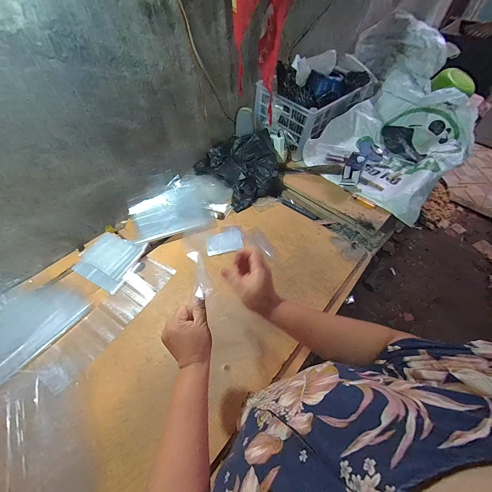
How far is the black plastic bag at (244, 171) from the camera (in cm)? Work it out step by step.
Edge pixels: (195, 174), (271, 142)
Real size ≈ 31.9 cm
Size in the image = √((271 - 195)² + (174 - 142)²) = 82 px
Focal length ≈ 230 px
Distance = focal length · real size / size in the image = 230 · 31.9 / 82 = 89.5 cm
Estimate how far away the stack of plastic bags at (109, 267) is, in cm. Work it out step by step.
Edge pixels: (145, 242), (110, 294)
Real size ≈ 19.3 cm
Size in the image = √((145 - 110)² + (294 - 242)²) = 63 px
Distance = focal length · real size / size in the image = 230 · 19.3 / 63 = 70.5 cm
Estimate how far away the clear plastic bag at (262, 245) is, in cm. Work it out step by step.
Edge pixels: (244, 233), (275, 254)
Real size ≈ 12.0 cm
Size in the image = √((275 - 244)² + (254 - 233)²) = 37 px
Distance = focal length · real size / size in the image = 230 · 12.0 / 37 = 74.6 cm
